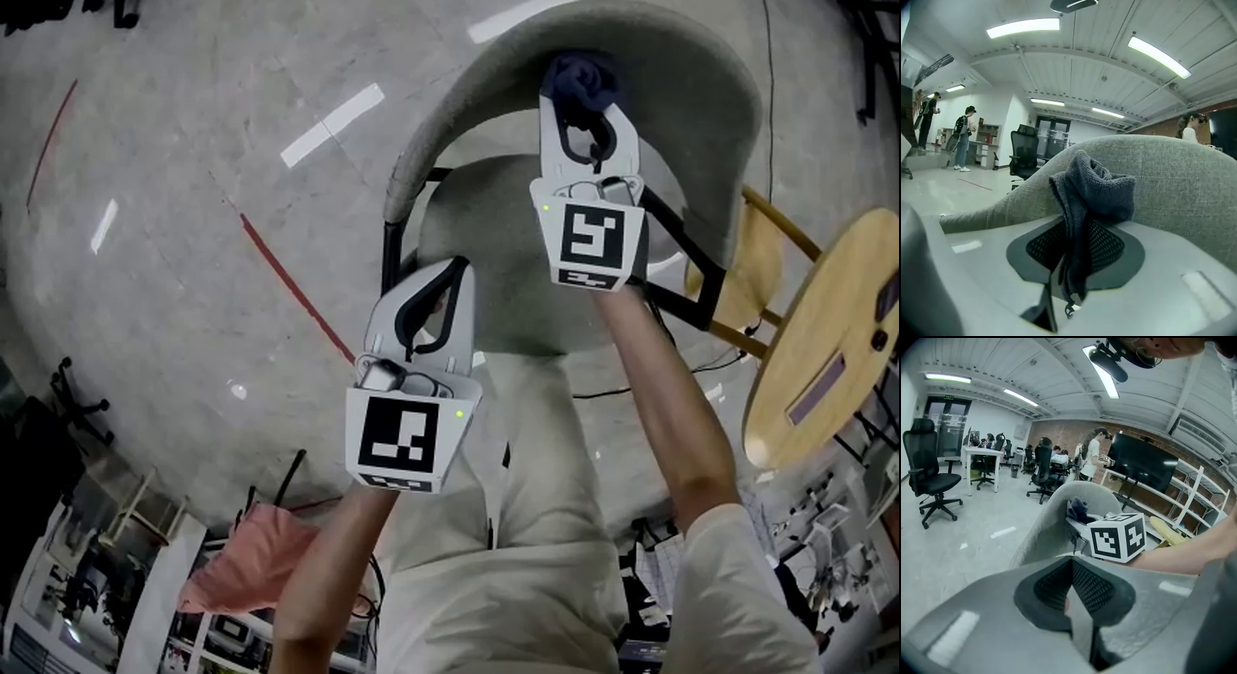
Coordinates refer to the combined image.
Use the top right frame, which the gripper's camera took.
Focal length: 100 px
**Question:** Would pixel column 1001, row 173 be farther from the viewpoint than pixel column 1119, row 158? Reply YES or NO.
**Answer:** YES

**Question:** Would the cloth at column 1090, row 190 be farther from the viewpoint than pixel column 1111, row 84? Reply YES or NO.
**Answer:** NO

**Question:** Would pixel column 1065, row 152 be farther from the viewpoint than pixel column 1039, row 100? Reply YES or NO.
**Answer:** NO

**Question:** Less than 1 m between the lens and pixel column 1037, row 80? Reply YES or NO.
**Answer:** NO

**Question:** What's the distance from my viewpoint to pixel column 1171, row 130? (in m)
**Answer:** 2.05 m

